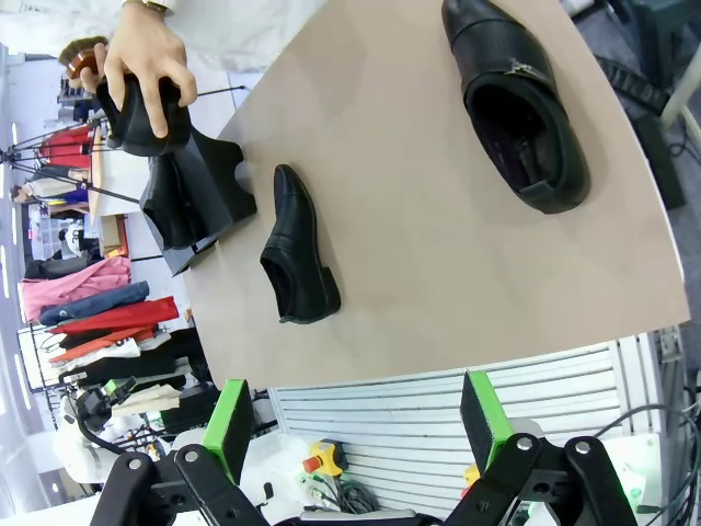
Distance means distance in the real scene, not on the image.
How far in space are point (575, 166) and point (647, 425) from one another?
0.40 m

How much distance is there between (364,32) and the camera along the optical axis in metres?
0.51

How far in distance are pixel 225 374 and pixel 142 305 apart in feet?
4.22

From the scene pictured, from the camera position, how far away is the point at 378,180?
1.779ft

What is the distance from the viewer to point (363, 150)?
0.55 meters

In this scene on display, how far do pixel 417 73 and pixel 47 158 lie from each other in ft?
14.81

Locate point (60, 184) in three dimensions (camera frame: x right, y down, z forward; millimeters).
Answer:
(-3413, -1033, 3754)

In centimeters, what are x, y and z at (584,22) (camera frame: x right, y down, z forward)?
(77.1, -82.1, 96.0)

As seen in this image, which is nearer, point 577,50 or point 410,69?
point 577,50

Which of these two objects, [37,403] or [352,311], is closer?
[352,311]

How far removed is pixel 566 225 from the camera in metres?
0.37

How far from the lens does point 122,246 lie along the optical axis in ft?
19.64

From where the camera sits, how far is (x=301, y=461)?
1002 millimetres

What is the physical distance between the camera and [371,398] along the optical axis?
0.84 m

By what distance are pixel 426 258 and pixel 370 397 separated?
1.473 ft

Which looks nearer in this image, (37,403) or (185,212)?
(185,212)

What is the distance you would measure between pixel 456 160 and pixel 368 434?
2.191 ft

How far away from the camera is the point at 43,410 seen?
14.239ft

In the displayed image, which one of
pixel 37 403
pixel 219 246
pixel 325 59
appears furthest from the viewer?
pixel 37 403

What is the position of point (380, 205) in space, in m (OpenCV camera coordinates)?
(0.043, -0.093, 0.548)

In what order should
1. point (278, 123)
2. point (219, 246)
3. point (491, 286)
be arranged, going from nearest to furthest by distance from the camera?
point (491, 286) < point (278, 123) < point (219, 246)

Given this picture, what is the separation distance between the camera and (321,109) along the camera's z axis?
23.64 inches

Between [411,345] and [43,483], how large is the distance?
666.9 centimetres
